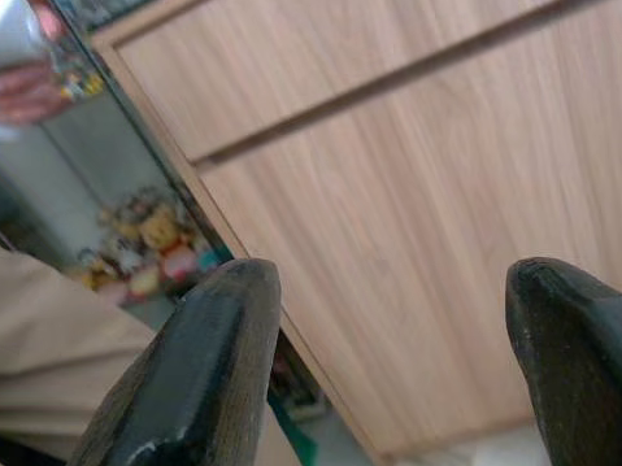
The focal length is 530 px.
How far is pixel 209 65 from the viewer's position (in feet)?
1.861

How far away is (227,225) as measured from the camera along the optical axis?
671mm

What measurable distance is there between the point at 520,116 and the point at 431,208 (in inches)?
5.83

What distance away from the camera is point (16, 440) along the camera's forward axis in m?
0.492

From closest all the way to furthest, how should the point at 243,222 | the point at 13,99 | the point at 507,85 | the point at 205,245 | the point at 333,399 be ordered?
the point at 13,99 < the point at 507,85 < the point at 243,222 < the point at 333,399 < the point at 205,245

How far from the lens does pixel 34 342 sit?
47.6 cm

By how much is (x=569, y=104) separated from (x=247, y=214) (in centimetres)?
39.6

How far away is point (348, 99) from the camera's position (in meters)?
0.579

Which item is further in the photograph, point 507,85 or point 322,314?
point 322,314

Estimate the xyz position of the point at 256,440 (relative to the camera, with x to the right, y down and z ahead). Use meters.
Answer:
(-0.009, 0.034, 0.086)

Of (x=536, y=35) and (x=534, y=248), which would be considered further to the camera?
(x=534, y=248)

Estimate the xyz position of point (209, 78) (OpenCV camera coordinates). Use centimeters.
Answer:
(-10.8, -16.6, 57.5)

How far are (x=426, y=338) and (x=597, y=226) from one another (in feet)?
0.915

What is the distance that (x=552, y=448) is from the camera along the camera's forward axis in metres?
0.082

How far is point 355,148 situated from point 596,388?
0.554 m

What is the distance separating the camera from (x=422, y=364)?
0.781 m

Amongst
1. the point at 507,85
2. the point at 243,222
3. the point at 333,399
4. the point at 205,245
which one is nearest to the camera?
the point at 507,85

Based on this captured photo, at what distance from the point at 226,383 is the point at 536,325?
0.177 ft

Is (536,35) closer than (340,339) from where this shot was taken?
Yes

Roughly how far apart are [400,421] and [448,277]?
300 mm

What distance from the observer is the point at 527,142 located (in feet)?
1.921

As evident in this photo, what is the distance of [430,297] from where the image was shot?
0.713 metres

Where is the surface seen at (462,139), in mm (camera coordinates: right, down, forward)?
(174, -108, 590)
